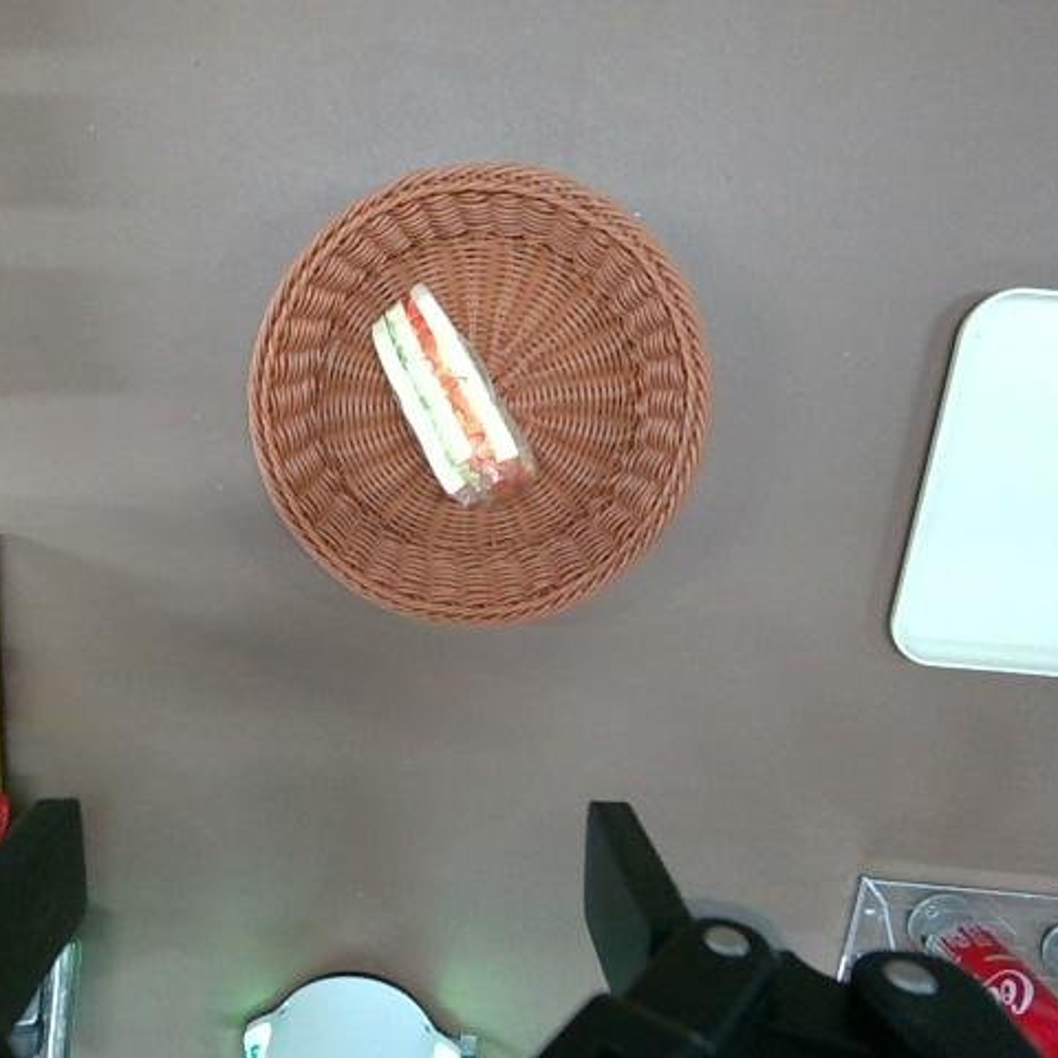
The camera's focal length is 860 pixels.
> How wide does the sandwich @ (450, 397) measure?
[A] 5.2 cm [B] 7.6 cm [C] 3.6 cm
[A]
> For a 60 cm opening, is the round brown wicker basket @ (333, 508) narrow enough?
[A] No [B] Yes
[B]
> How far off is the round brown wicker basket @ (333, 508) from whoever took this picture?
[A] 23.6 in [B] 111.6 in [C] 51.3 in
[A]
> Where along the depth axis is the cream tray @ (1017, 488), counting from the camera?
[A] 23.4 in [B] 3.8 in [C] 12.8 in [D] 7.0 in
[A]
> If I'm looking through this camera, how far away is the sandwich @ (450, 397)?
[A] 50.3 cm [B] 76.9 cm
[A]
